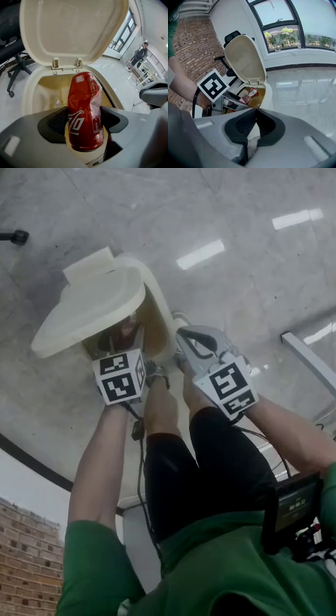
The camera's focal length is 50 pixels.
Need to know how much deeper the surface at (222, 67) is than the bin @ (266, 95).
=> 1.059 m, approximately.
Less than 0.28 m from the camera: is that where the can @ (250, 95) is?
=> yes
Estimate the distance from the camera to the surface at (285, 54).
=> It's 0.791 m away.
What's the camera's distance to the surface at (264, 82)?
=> Looks like 0.238 m.
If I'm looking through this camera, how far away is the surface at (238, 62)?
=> That's 0.232 m.
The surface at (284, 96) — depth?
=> Around 0.538 m.
